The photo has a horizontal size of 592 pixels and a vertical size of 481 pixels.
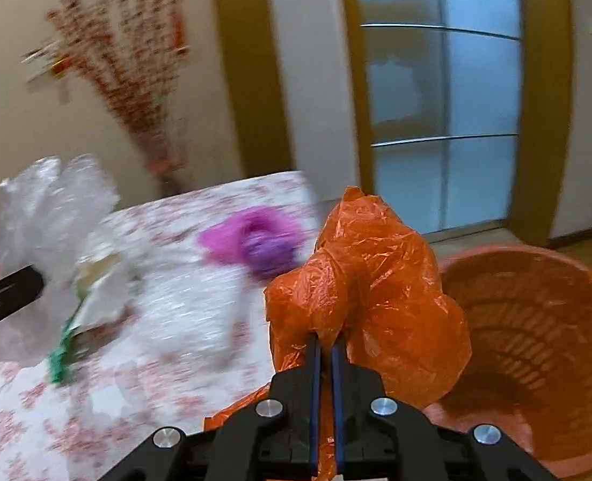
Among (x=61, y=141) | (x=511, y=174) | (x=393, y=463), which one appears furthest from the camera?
(x=511, y=174)

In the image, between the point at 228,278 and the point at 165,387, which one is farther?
the point at 228,278

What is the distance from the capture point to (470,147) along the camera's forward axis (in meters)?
1.390

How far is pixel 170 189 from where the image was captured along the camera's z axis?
706 millimetres

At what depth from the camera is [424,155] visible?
1.400 metres

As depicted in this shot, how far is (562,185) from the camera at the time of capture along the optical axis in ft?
3.874

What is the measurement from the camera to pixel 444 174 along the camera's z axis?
1453 mm

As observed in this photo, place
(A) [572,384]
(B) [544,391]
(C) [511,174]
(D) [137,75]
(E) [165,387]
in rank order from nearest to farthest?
(E) [165,387], (A) [572,384], (B) [544,391], (D) [137,75], (C) [511,174]

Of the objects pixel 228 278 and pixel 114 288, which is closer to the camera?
pixel 114 288

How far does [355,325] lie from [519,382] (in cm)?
44.6

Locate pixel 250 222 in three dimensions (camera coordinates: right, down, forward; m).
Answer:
(-0.050, -0.019, 0.359)

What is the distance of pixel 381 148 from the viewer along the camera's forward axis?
1.365m

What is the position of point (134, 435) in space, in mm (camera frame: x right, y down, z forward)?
(-132, 151, 207)

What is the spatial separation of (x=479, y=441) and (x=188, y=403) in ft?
0.767

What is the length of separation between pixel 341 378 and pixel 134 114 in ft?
2.250

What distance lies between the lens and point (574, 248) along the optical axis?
1383mm

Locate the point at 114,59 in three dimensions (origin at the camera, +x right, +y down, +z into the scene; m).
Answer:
(-0.373, -0.367, 0.521)

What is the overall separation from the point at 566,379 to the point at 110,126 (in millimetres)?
1245

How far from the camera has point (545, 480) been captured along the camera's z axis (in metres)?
0.039

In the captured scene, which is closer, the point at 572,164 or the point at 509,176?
the point at 572,164

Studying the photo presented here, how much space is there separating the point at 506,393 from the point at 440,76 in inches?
50.49

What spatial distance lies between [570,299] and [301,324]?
37.7 cm

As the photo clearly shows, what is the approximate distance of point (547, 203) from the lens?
4.157 ft
